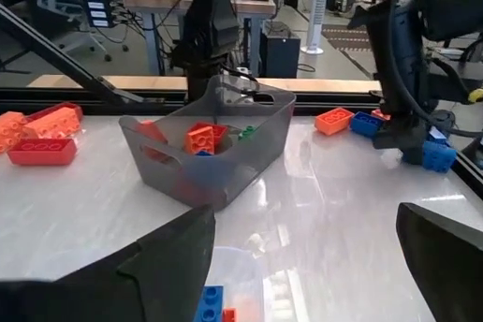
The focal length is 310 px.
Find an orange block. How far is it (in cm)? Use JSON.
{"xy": [333, 119], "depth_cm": 50.0}
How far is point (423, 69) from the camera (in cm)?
35.8
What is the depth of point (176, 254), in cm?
7.5
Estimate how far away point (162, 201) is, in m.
0.355
